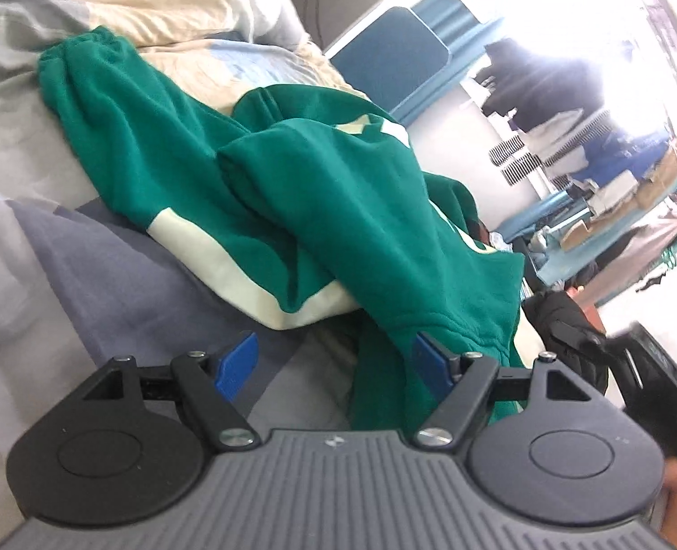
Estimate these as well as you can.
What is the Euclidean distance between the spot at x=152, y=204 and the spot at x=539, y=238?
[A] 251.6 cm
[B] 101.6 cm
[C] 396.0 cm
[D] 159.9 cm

A

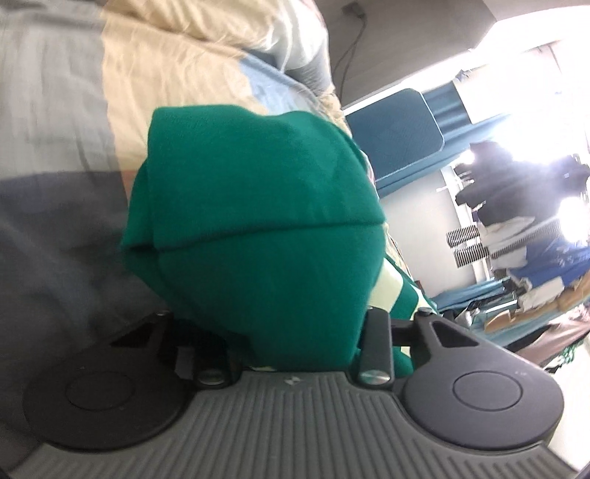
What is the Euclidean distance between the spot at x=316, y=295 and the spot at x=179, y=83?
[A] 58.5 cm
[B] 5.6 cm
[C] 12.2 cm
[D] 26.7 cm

D

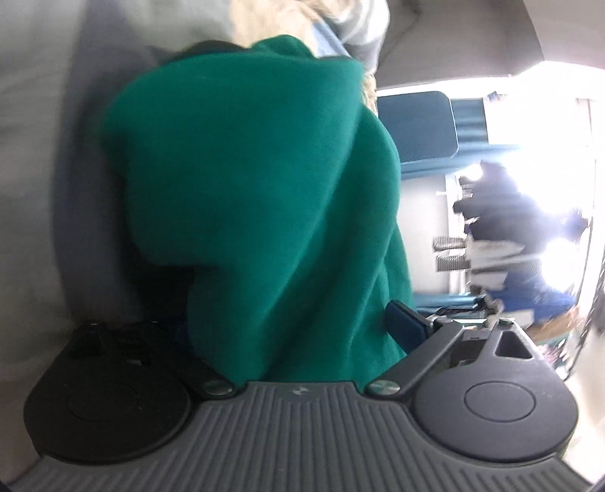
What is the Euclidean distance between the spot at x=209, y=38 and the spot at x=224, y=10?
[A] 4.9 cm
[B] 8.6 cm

A

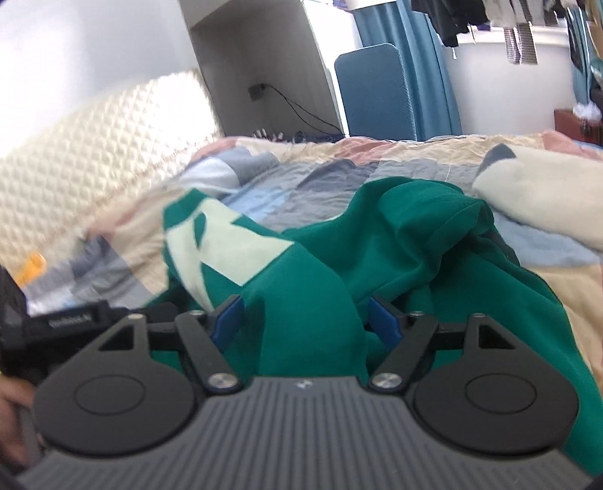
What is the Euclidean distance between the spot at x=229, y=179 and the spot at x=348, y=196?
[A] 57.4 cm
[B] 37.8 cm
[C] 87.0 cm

B

